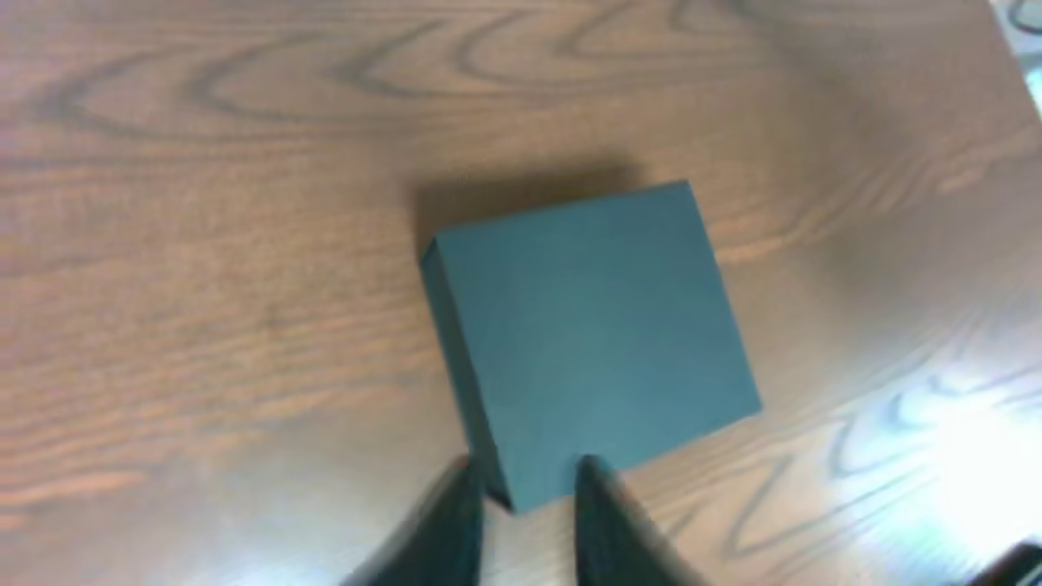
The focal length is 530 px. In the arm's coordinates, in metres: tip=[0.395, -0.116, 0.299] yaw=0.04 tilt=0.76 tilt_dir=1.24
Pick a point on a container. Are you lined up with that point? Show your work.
Container: at (590, 339)
Spot straight below the gripper: (384, 435)
Offset right in the picture ≈ 0.123 m
Offset up in the picture ≈ 0.064 m
Picture right, in the arm's axes = (cos(yaw), sin(yaw)) = (cos(0.04), sin(0.04)) = (0.999, 0.040)
Picture up, in the arm's axes = (-sin(yaw), cos(yaw)) = (-0.040, 0.999)
Move = offset right × picture right + offset up × picture up = 0.123 × (0.999, 0.040) + 0.064 × (-0.040, 0.999) = (0.120, 0.069) m
New position = tip + move = (0.395, -0.116) + (0.120, 0.069) = (0.515, -0.047) m
Distance to move = √(0.120² + 0.069²) = 0.138 m
Lined up (within 0.02 m)? 0.138 ≥ 0.02, so no
